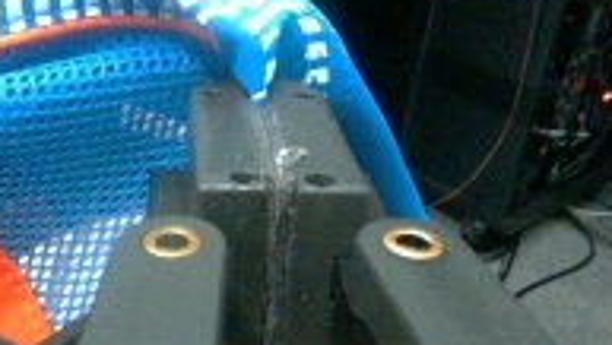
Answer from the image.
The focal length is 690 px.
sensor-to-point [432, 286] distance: 70 mm
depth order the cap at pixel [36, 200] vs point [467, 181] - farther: point [467, 181]
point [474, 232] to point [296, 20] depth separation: 1711 mm
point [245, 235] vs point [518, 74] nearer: point [245, 235]
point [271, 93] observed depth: 115 mm
